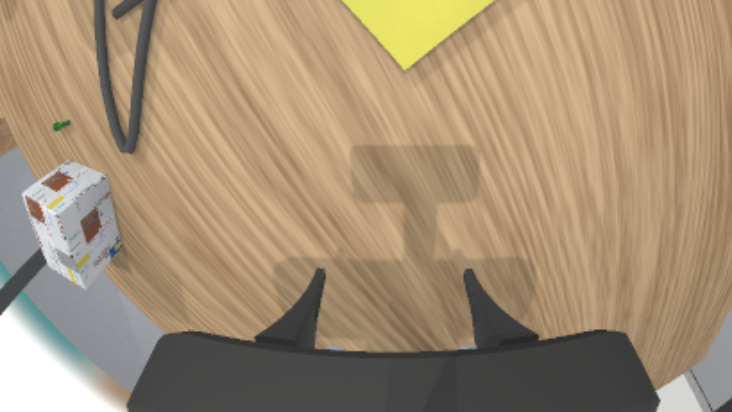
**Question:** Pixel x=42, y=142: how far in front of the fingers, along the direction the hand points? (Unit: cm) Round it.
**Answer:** 4 centimetres.

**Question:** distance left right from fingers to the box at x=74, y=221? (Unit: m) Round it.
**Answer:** 0.18 metres to the left.

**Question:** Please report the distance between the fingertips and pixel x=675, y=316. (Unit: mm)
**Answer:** 327 millimetres.

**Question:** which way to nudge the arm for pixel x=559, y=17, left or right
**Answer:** Right.

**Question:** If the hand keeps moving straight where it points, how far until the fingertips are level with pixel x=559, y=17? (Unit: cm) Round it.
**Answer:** 4 centimetres.

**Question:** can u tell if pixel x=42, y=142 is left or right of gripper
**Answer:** Left.

